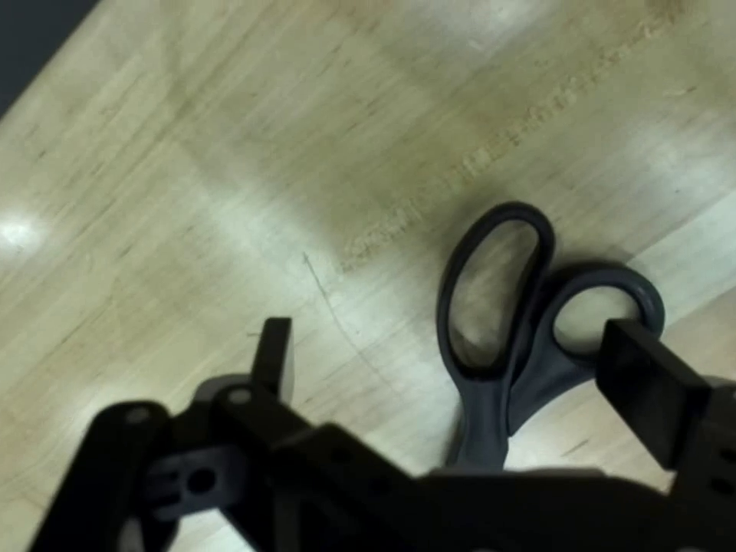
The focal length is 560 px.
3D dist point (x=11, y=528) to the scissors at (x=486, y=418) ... 0.231 meters.
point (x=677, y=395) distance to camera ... 0.128 meters.
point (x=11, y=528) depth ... 0.262 meters.
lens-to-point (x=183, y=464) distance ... 0.107 meters.
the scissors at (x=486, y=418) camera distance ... 0.205 meters.
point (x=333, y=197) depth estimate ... 0.196 meters.
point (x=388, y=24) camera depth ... 0.178 meters.
